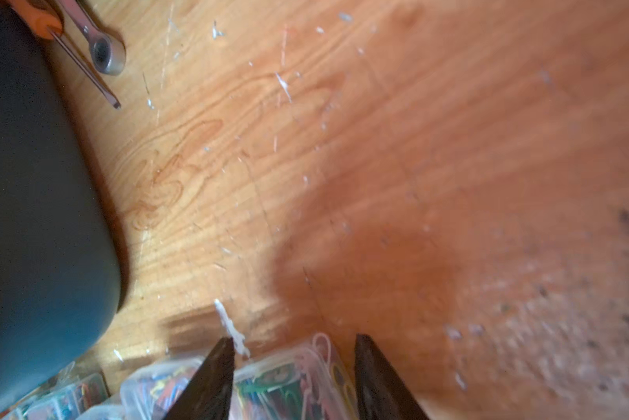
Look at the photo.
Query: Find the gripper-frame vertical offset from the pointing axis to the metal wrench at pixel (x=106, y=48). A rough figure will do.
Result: up 9 cm
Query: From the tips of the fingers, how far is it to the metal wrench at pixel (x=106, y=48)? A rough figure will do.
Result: 17 cm
